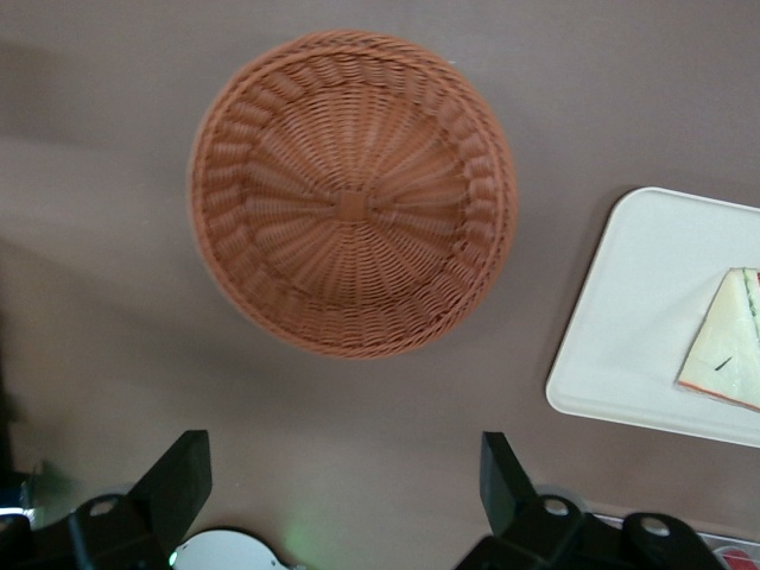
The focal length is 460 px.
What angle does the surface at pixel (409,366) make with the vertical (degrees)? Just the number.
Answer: 90
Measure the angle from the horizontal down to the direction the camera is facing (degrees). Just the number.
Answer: 69
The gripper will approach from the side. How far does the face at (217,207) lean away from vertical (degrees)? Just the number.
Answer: 29
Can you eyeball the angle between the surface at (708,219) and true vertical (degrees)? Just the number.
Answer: 90
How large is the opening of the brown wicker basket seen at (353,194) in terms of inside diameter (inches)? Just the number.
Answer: 10.7
